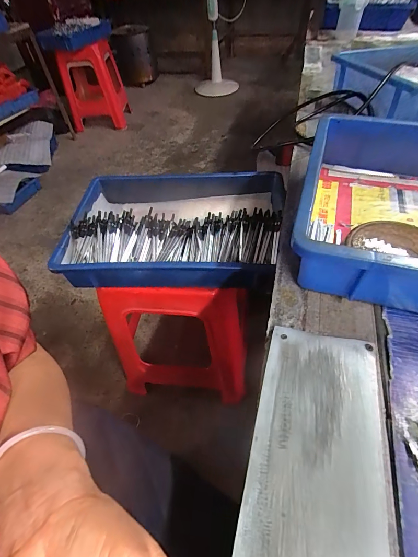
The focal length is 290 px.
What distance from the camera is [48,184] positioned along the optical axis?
1664 mm

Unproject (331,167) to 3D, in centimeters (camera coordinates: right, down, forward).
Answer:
(18.8, -17.0, 45.2)

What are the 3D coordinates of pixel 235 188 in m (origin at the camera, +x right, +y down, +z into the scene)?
(0.059, -0.201, 0.659)

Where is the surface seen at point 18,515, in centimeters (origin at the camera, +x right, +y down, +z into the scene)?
(-11.6, 14.3, 17.8)

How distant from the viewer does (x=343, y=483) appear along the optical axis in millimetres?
206

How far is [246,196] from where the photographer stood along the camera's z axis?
2.199 ft

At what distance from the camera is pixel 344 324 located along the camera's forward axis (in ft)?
0.97

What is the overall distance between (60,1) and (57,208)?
1.17 m

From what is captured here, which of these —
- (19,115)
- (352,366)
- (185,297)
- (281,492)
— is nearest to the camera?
(281,492)

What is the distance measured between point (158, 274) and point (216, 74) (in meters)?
2.29

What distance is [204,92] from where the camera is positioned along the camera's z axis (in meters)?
1.89

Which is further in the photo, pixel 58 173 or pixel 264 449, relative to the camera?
pixel 58 173

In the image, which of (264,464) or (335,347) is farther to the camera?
(335,347)

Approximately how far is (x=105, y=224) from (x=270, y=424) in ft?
1.46

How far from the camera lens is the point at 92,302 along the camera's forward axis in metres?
1.09

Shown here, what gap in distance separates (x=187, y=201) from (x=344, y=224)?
15.65 inches

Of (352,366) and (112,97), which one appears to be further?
(112,97)

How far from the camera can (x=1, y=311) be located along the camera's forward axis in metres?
0.25

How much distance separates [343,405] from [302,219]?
166mm

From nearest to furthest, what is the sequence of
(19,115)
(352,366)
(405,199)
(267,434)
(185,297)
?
(267,434), (352,366), (405,199), (185,297), (19,115)

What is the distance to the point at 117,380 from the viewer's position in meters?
0.92

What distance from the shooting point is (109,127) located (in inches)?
73.42

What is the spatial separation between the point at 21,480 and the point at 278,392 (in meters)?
0.20
